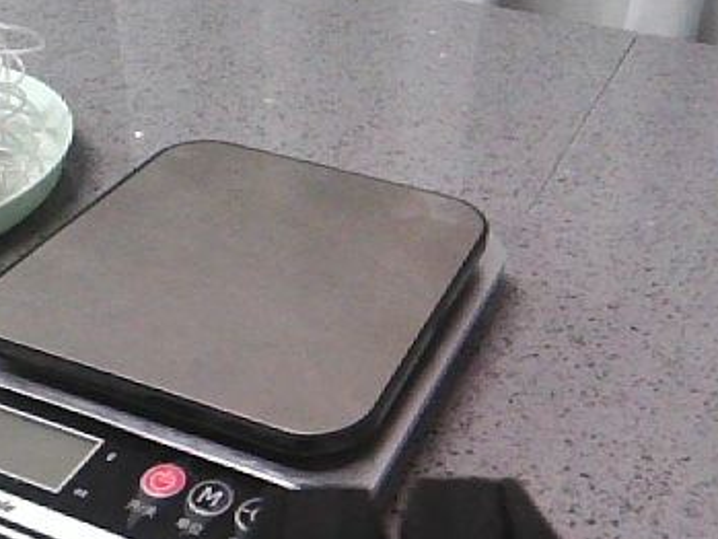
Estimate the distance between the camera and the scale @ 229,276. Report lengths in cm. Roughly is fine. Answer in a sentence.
It's 34 cm away.

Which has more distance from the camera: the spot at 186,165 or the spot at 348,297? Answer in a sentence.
The more distant is the spot at 186,165.

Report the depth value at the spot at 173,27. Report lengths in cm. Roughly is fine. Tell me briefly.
Looks like 61 cm.

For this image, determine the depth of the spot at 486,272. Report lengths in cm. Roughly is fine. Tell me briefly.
Maybe 37 cm.

